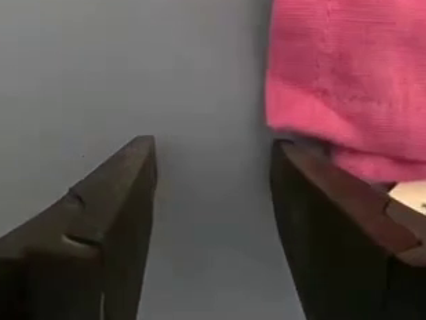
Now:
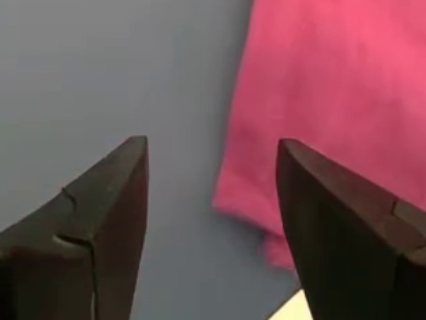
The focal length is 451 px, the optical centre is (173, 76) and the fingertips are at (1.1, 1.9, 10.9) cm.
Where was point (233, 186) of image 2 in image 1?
[286, 97]
